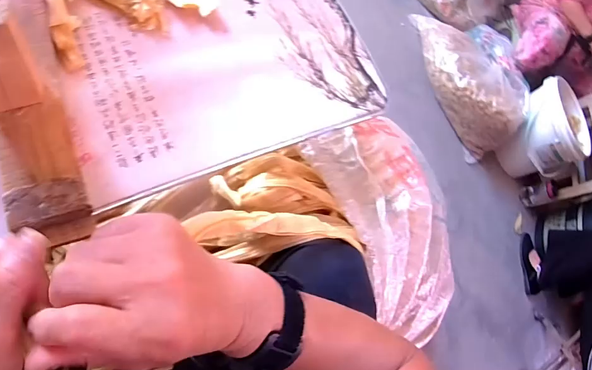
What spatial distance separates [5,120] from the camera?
0.218 meters

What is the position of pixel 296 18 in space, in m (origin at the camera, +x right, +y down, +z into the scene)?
(0.009, -0.177, 0.388)

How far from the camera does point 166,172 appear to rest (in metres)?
0.287

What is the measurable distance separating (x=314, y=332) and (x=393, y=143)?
1.139ft

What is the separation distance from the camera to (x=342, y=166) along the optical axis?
1.586ft

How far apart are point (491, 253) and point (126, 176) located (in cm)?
128.1

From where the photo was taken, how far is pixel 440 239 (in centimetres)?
65.2

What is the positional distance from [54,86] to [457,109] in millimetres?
1234

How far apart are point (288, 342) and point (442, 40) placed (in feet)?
4.279

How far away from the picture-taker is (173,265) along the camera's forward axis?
6.62 inches

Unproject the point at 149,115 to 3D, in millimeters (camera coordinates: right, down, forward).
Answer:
(-115, -57, 291)

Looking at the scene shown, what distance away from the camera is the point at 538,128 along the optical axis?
1.191 metres

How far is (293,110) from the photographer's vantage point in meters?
0.353

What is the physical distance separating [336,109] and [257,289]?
8.29 inches

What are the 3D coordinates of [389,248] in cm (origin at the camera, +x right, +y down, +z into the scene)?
(11.5, 7.4, 45.6)

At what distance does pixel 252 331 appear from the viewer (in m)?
0.220

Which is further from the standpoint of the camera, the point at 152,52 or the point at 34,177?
the point at 152,52

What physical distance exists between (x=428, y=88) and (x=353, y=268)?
106.5 centimetres

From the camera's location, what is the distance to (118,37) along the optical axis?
11.52 inches
